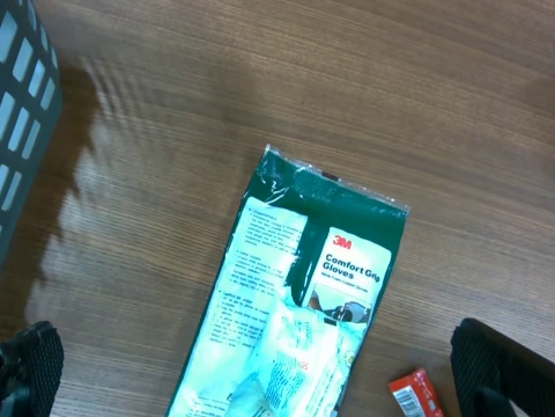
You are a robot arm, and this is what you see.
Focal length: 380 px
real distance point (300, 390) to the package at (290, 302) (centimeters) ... 6
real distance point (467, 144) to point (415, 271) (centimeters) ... 13
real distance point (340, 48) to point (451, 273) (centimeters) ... 23
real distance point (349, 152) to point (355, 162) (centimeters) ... 1
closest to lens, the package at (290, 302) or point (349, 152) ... package at (290, 302)
